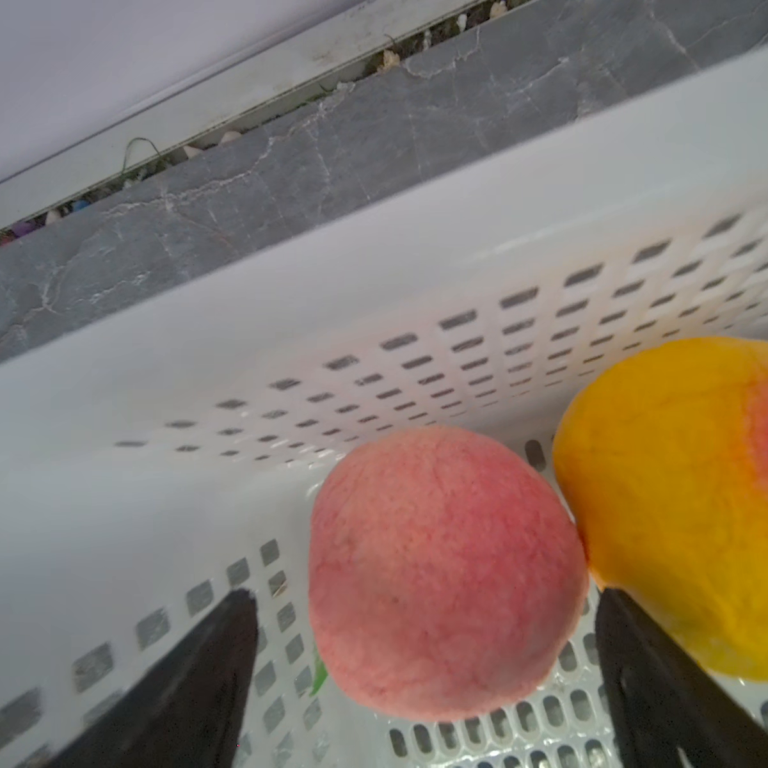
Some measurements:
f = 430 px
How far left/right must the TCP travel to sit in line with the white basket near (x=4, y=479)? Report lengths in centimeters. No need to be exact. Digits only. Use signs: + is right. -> -7
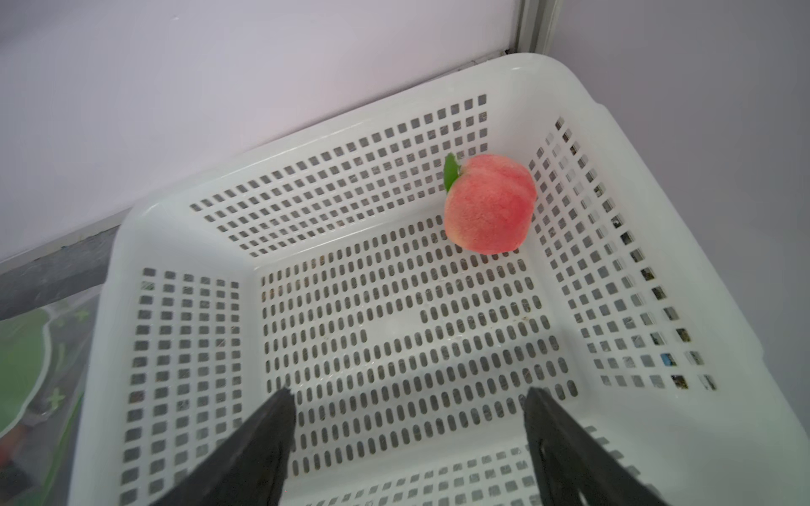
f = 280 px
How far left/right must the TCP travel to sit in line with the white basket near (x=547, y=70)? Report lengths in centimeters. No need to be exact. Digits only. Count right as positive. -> +9
